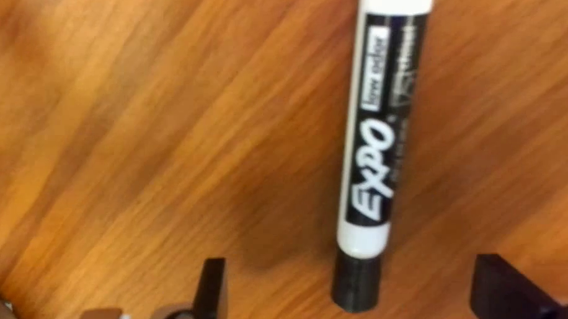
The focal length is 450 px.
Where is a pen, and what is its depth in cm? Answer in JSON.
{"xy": [392, 15], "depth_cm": 11.5}
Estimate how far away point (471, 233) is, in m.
0.17
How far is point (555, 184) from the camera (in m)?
0.16
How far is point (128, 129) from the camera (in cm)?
15.5
